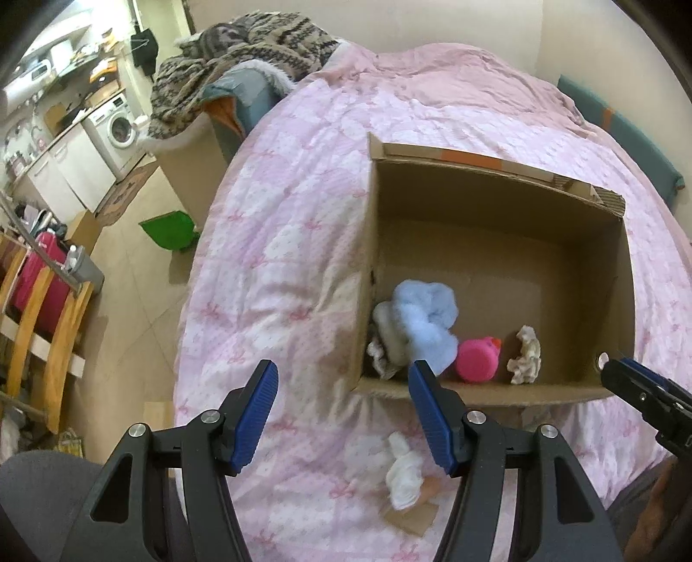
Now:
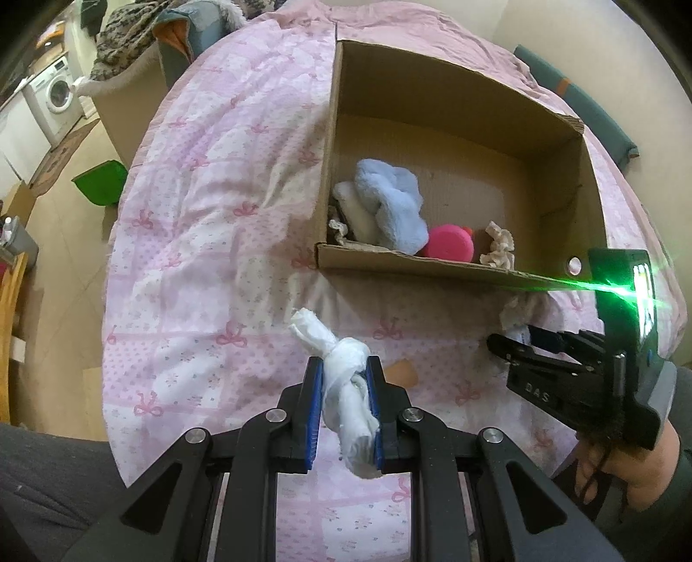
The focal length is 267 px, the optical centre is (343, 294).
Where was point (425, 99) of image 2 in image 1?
[463, 205]
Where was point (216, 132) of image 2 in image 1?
[272, 225]
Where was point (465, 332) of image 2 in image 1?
hidden
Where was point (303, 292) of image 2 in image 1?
[345, 397]
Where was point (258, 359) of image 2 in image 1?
[305, 445]
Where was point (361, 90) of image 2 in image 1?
[401, 200]
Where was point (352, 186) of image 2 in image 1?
[389, 313]
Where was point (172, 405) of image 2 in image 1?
hidden
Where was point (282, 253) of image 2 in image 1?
[330, 363]
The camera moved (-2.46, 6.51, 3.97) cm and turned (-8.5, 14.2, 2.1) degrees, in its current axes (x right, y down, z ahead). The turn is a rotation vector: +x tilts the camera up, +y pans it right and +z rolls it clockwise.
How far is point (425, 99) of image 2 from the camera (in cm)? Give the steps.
Match in image 1: (463, 205)
Lens distortion: too large to triangulate
Depth by eye ≈ 20.5 cm
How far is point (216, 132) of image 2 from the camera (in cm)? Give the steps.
Match in image 1: (272, 225)
Lens distortion: too large to triangulate
Depth by eye ≈ 25.8 cm
